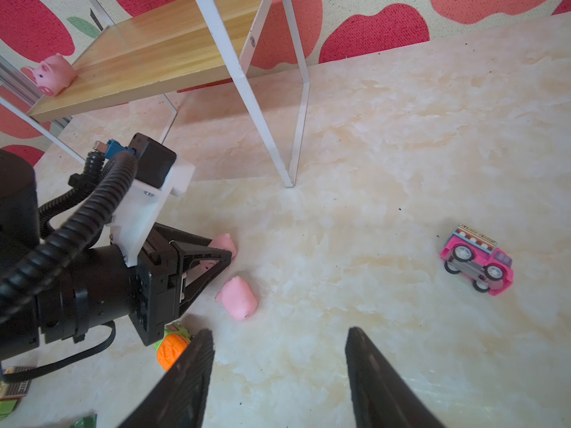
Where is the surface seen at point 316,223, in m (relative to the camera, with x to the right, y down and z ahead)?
(0.036, 0.010, 0.282)

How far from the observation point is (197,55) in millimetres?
207

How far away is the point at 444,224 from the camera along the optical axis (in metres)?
0.242

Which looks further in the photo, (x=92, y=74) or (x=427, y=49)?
(x=427, y=49)

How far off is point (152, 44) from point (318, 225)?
0.890ft

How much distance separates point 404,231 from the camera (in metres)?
0.250

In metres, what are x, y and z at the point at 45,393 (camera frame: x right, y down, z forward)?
(-0.280, 0.195, 0.280)

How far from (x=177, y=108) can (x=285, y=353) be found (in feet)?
1.615

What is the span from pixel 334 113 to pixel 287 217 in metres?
0.171

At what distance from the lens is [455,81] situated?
12.59 inches

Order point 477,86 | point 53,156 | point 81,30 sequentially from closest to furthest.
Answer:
point 477,86
point 81,30
point 53,156

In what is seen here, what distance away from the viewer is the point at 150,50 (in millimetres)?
249

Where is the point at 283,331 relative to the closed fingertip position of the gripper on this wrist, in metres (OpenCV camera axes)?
(0.001, 0.061, 0.143)

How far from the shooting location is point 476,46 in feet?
1.111

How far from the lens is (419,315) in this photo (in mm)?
214

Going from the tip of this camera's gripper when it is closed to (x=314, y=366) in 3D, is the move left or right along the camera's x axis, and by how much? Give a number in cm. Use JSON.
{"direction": "right", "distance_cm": 2.9}

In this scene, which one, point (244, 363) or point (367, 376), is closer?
point (367, 376)

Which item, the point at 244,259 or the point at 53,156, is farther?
the point at 53,156

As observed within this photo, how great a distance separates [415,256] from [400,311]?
5.2 centimetres

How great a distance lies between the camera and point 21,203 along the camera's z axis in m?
0.115

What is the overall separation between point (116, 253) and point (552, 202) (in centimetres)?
38.0

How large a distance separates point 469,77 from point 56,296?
18.77 inches

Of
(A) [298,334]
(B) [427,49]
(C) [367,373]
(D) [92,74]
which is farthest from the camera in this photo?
(B) [427,49]

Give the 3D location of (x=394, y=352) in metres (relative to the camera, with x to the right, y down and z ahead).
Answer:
(0.091, 0.108, 0.207)

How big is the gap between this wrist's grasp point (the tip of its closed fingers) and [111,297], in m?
0.149

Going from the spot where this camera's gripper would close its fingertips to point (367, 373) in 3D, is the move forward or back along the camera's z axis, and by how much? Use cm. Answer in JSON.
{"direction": "back", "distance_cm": 2.0}

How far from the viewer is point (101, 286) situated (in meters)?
0.171
